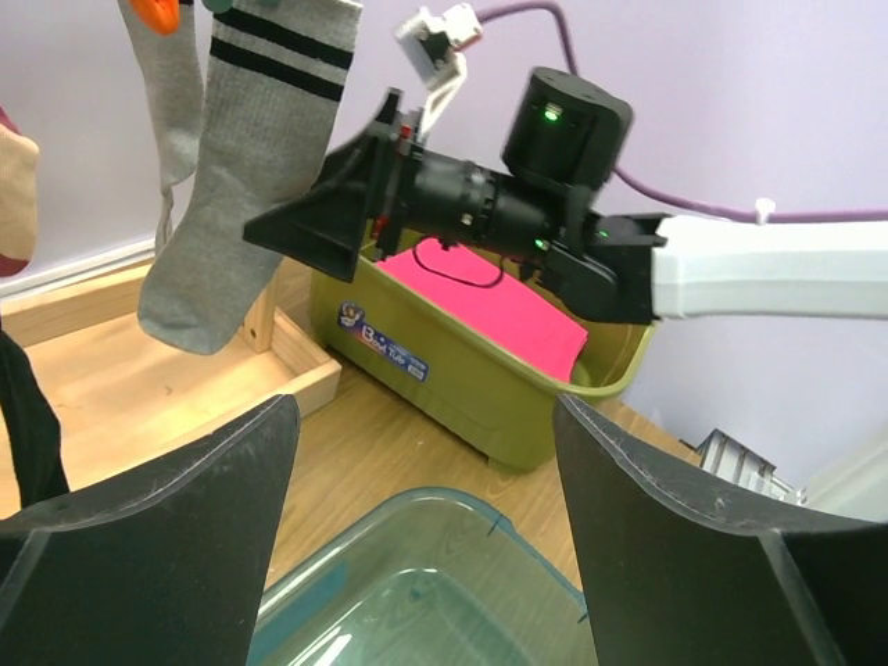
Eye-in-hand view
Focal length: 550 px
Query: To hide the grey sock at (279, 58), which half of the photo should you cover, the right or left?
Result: left
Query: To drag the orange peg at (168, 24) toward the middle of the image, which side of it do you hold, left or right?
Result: right
